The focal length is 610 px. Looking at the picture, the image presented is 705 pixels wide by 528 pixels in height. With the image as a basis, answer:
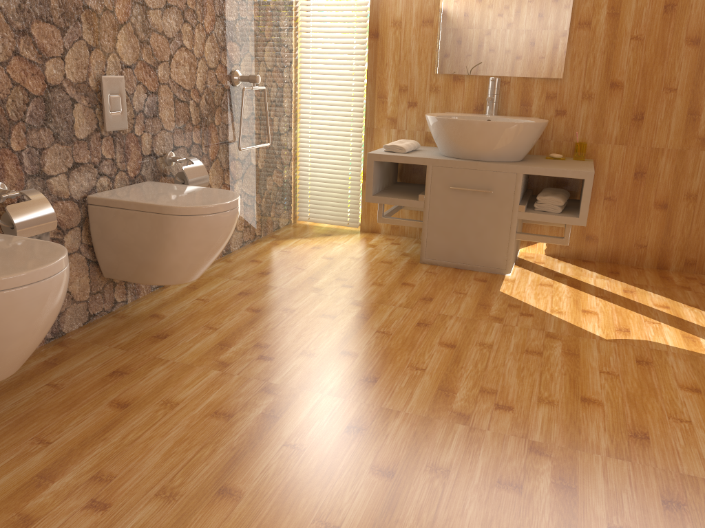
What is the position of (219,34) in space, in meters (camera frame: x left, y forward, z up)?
(0.63, 2.93, 1.10)

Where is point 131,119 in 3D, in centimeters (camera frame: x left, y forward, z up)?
(88, 243, 58)

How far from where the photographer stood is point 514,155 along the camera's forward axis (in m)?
3.09

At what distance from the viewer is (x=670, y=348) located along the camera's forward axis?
238 cm

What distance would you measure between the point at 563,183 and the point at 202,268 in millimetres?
2118

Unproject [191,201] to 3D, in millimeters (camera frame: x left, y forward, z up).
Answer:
(586, 2227, 230)

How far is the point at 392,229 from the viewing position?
385cm

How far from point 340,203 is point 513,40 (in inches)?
55.3

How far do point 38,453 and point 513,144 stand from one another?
2424 mm

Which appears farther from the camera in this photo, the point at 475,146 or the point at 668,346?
the point at 475,146

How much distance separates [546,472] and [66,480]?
1.22 meters

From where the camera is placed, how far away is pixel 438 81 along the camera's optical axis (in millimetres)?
3502

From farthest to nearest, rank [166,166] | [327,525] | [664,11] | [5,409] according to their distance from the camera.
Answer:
[664,11]
[166,166]
[5,409]
[327,525]

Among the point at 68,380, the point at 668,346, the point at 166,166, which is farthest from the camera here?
the point at 166,166

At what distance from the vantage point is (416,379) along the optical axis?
2.07 meters

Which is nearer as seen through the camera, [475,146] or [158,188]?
[158,188]

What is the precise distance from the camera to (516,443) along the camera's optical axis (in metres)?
1.72

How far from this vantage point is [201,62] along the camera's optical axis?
2816 millimetres

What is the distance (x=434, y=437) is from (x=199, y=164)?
1.62 m

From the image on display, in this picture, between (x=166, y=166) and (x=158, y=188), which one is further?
(x=166, y=166)

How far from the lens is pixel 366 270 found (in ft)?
10.4

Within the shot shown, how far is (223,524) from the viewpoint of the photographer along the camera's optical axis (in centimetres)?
138

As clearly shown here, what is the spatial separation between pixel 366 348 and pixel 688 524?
1.16 metres
